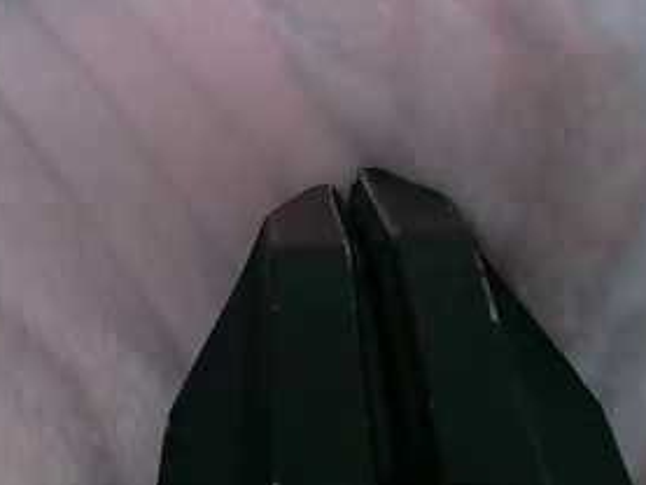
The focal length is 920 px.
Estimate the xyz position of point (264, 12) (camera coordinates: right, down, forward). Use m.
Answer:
(-0.006, -0.025, 0.097)

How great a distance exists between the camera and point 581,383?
2.64 inches

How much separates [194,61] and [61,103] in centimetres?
1.5

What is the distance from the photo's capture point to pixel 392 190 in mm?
82

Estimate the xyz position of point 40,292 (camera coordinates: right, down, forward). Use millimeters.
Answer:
(-26, 5, 83)

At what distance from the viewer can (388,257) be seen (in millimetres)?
72

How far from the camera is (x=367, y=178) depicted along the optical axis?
0.282 feet

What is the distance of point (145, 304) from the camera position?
84mm

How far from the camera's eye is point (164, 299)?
84 millimetres

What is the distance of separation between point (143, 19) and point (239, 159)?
23 millimetres

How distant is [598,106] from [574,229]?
0.034ft

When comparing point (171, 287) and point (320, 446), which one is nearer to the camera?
point (320, 446)

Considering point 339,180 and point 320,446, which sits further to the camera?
point 339,180

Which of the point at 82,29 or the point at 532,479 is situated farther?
the point at 82,29

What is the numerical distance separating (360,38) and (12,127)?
0.038 meters

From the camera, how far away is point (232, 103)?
9.6 cm

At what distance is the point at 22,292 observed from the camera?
0.083m

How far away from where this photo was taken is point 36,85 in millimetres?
99

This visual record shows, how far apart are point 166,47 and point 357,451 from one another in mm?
56

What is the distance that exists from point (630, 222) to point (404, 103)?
0.079 feet

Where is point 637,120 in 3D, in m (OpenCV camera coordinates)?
(0.025, -0.010, 0.075)
